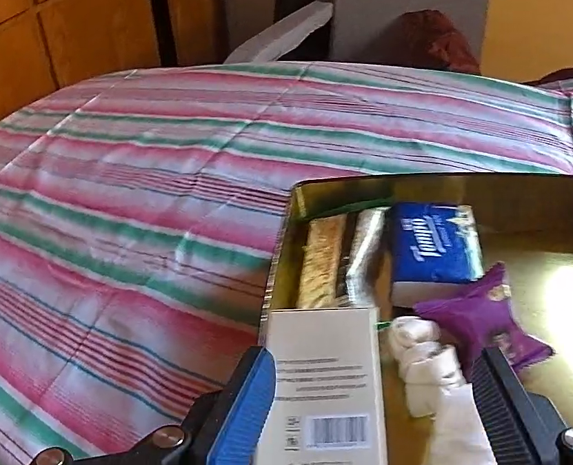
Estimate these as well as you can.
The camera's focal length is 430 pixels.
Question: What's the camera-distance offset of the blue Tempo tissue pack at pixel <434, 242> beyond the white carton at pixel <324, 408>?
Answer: 8.0cm.

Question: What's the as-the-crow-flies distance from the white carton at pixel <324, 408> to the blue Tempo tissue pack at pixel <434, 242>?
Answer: 12.5cm.

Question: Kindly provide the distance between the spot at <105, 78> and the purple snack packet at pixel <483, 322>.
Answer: 71.4cm.

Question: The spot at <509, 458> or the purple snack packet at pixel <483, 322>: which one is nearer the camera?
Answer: The spot at <509, 458>.

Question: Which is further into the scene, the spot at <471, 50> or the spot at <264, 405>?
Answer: The spot at <471, 50>.

